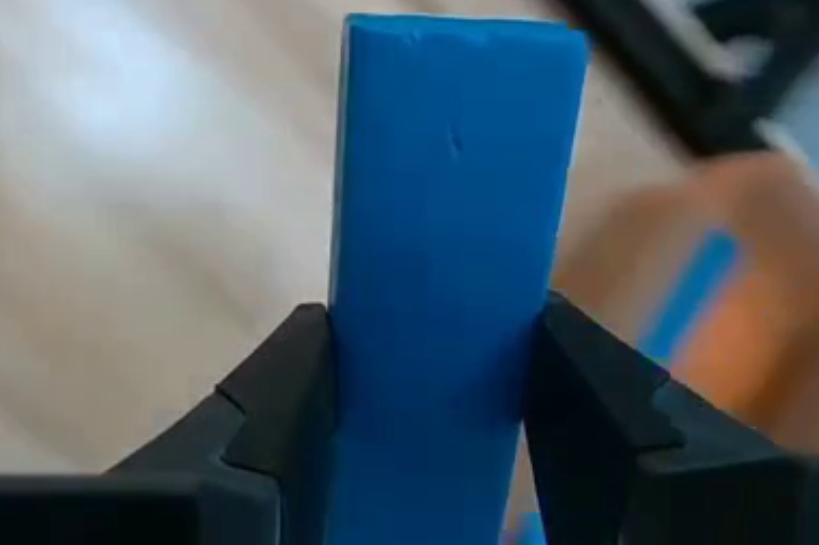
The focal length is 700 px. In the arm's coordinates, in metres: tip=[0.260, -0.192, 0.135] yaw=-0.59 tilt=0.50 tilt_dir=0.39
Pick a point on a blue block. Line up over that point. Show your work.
Blue block: at (453, 278)
Where the gripper would land: (400, 333)
Offset right in the image ≈ -0.001 m
Offset up in the image ≈ 0.009 m
Image right, in the arm's axes = (cos(yaw), sin(yaw)) = (cos(-0.59), sin(-0.59)) = (0.831, -0.556)
Image up, in the arm's axes = (-sin(yaw), cos(yaw)) = (0.556, 0.831)
Move = offset right × image right + offset up × image up = -0.001 × (0.831, -0.556) + 0.009 × (0.556, 0.831) = (0.004, 0.008) m
Goal = tip + move = (0.260, -0.192) + (0.004, 0.008) = (0.264, -0.184) m
Length of the move = √(0.004² + 0.008²) = 0.009 m
Lined up before the move (within 0.02 m)? 0.009 < 0.02, so yes
